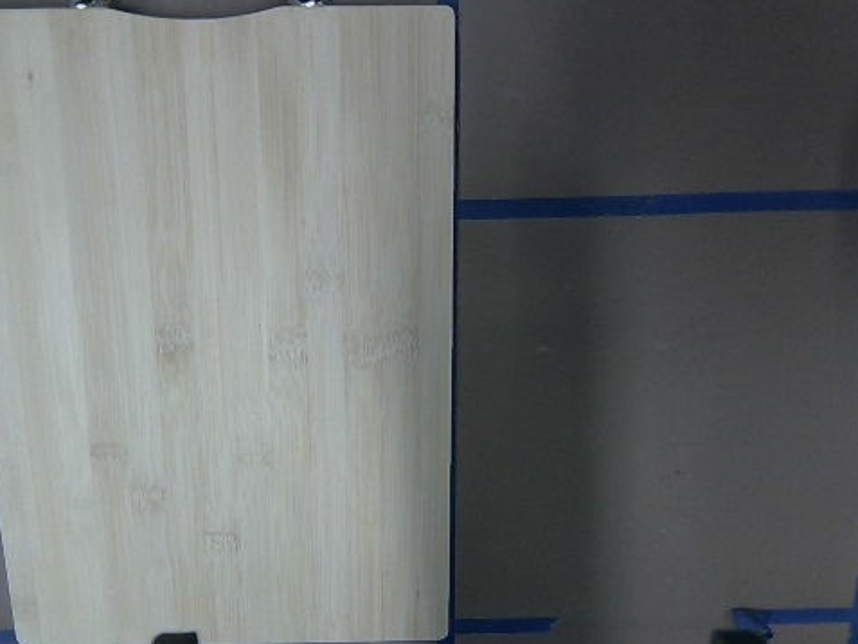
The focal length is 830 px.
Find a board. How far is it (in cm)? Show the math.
Pixel: (207, 204)
Endpoints: (194, 20), (199, 636)
Apparent size = √((199 - 194)² + (636 - 20)²) = 616 px
Real size ≈ 32.1 cm
Depth = focal length · real size / apparent size = 830 · 32.1 / 616 = 43.3 cm
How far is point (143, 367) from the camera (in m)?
0.425
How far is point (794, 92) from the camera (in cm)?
40.3
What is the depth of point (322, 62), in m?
0.390
